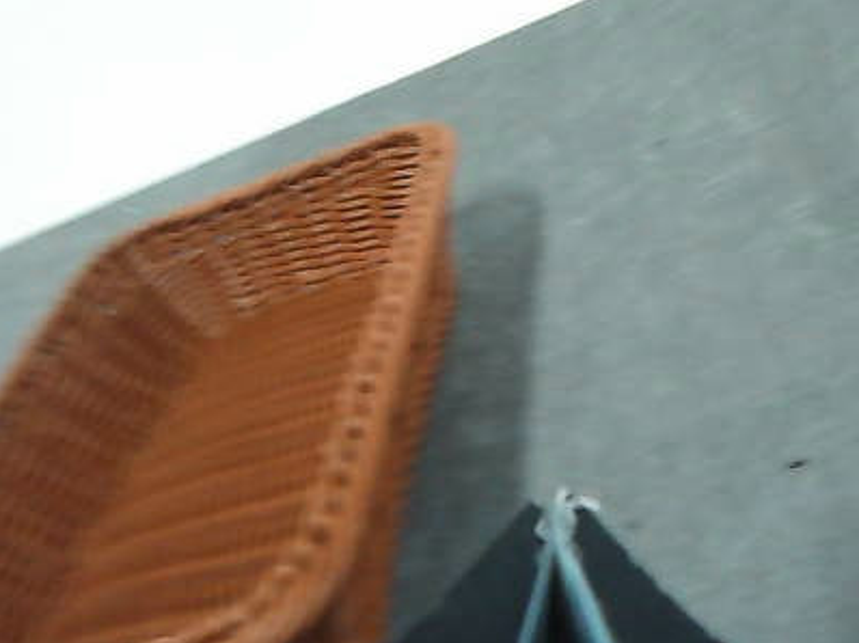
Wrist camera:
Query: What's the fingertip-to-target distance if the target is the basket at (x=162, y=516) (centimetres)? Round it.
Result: 29 cm
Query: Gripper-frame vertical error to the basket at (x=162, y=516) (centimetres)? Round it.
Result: 13 cm down
